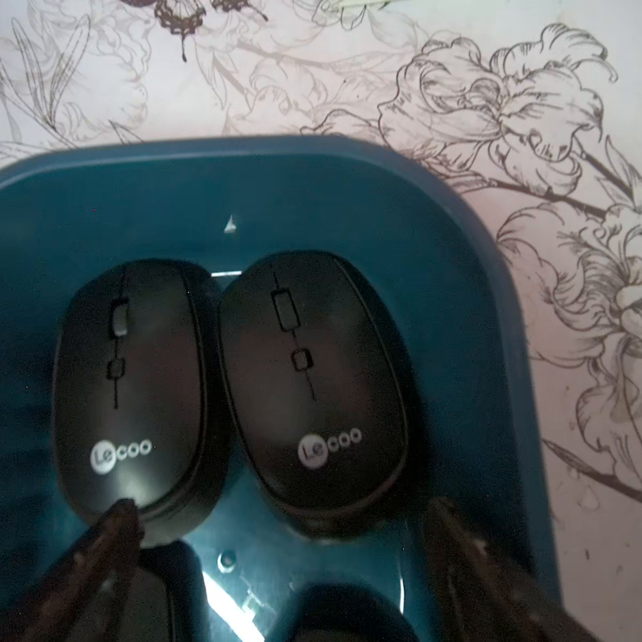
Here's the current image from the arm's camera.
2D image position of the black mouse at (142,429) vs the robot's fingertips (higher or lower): Higher.
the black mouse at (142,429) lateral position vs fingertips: 5 centimeters left.
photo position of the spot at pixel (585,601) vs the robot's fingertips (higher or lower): Lower.
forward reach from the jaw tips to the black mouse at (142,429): 3 centimeters.
